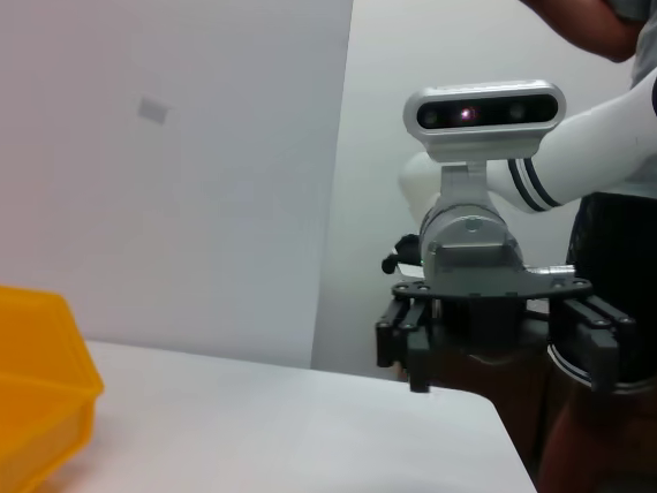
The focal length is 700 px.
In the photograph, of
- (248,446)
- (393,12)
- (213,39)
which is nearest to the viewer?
(248,446)

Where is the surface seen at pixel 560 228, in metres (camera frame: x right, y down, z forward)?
(0.865, -0.067, 2.633)

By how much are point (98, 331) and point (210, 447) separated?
0.983 ft

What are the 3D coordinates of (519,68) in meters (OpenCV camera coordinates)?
(0.684, -0.640, 2.539)

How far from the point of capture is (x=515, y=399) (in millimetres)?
2275

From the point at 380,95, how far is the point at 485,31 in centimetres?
42.7

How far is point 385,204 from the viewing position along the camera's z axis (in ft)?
8.685

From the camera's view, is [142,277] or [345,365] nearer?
[142,277]

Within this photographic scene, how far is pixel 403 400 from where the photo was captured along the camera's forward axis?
697 mm

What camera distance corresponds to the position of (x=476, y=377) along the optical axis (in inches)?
88.65

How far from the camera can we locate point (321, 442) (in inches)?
22.64

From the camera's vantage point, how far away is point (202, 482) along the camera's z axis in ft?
1.609

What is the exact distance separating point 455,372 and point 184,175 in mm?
1656

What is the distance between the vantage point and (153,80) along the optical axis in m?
0.748

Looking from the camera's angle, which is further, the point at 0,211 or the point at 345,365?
the point at 345,365

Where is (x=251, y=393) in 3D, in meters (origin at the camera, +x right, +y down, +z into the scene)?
(-0.073, 0.141, 0.672)

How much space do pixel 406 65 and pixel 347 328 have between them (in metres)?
1.020

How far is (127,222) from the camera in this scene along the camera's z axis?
30.30 inches

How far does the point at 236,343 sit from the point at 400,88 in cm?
194.0

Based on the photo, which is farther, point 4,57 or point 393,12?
point 393,12

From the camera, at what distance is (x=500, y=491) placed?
528 mm

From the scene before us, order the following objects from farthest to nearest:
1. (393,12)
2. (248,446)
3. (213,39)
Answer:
1. (393,12)
2. (213,39)
3. (248,446)

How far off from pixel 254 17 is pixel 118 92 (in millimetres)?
165
